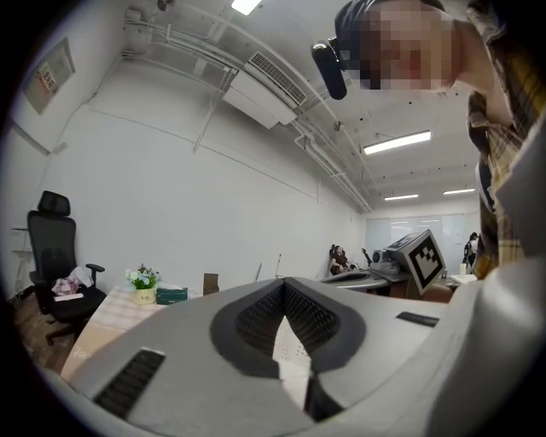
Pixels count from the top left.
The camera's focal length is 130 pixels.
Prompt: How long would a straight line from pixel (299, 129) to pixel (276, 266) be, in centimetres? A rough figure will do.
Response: approximately 216 cm

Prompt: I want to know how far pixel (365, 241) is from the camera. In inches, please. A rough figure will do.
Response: approximately 189 in

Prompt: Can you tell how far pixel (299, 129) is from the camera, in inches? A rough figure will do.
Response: approximately 68 in

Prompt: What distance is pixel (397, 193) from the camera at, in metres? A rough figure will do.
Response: approximately 4.10 m

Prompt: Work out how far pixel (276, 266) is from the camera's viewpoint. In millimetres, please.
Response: approximately 1971 mm

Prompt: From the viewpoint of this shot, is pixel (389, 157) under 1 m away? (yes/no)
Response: no

